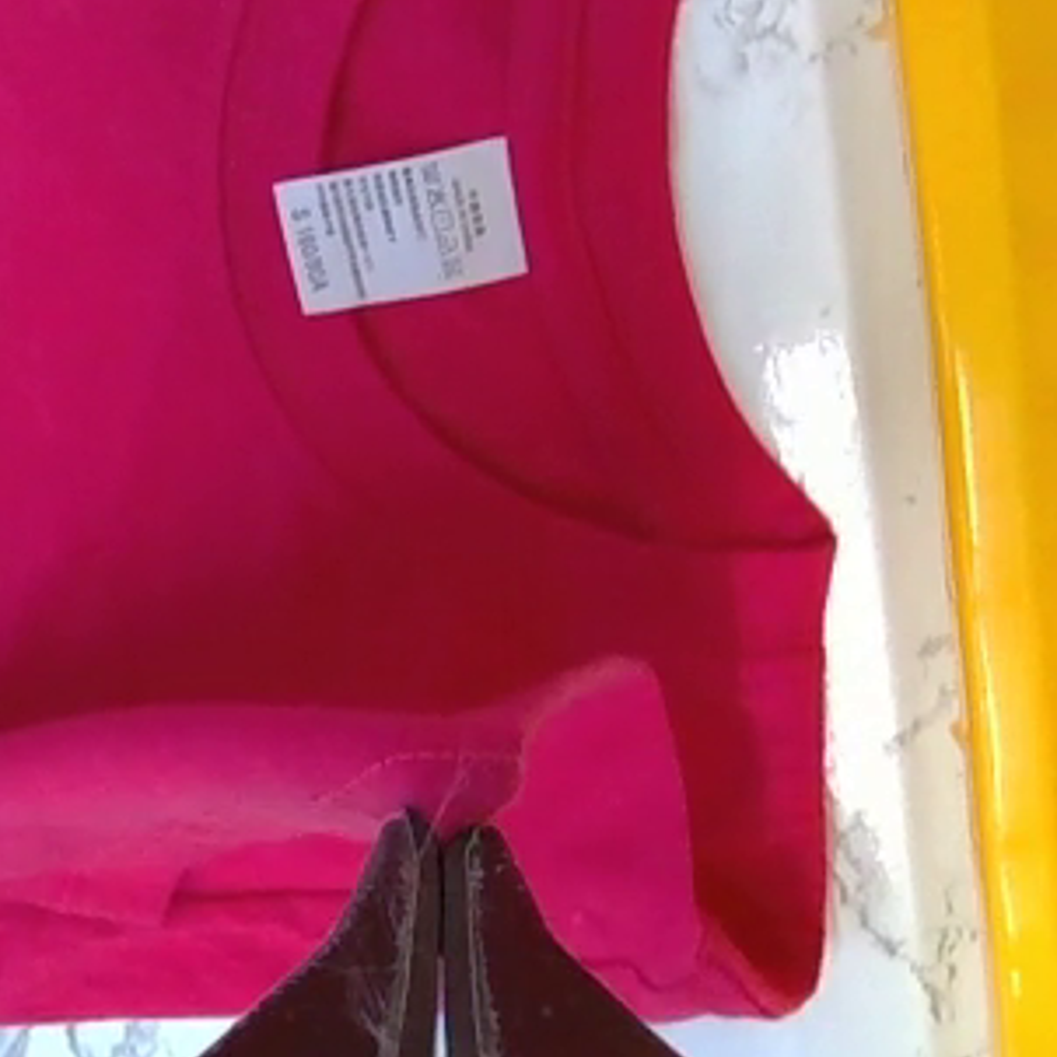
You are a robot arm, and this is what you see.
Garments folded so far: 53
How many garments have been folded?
53 garments have been folded so far.
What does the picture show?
A dark two-jawed gripper is at the edge of a bright pink garment with a white tag, lying on a white marbled surface beside a yellow strip.
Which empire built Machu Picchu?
The Inca Empire
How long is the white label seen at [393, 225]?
4 centimeters
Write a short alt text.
Gripper at a pink garment on a marbled surface
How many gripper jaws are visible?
Two
